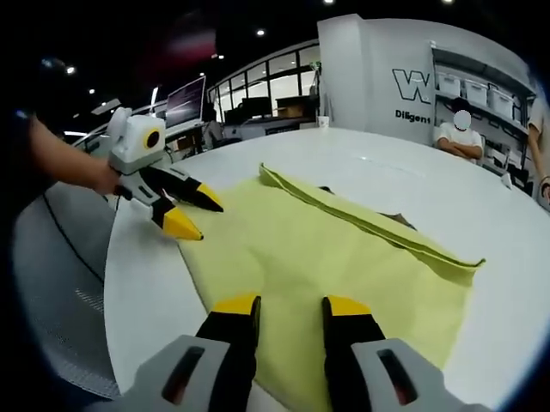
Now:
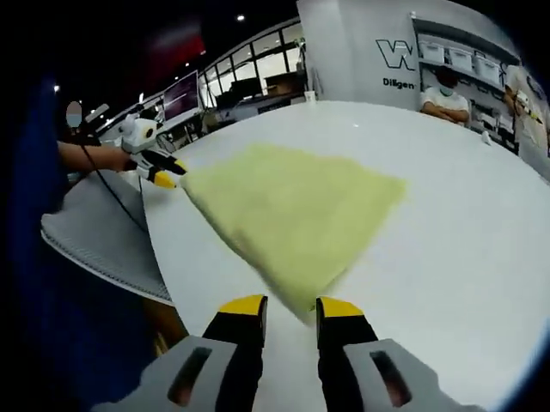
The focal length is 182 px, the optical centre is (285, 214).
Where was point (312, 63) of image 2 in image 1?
[326, 88]
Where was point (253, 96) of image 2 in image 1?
[262, 116]
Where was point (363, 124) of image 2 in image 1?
[390, 161]
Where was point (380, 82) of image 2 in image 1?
[392, 114]
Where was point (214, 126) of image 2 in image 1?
[219, 142]
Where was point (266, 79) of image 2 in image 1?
[278, 100]
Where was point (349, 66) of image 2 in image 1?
[363, 94]
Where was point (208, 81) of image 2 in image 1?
[220, 96]
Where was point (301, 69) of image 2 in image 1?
[314, 94]
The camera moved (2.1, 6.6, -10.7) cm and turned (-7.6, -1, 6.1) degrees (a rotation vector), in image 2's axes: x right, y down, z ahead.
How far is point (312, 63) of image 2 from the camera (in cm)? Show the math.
Match in image 1: (326, 88)
Lens distortion: too large to triangulate
Estimated depth ≈ 197.2 cm
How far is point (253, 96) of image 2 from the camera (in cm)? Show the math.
Match in image 1: (262, 116)
Lens distortion: too large to triangulate
Estimated depth ≈ 267.8 cm
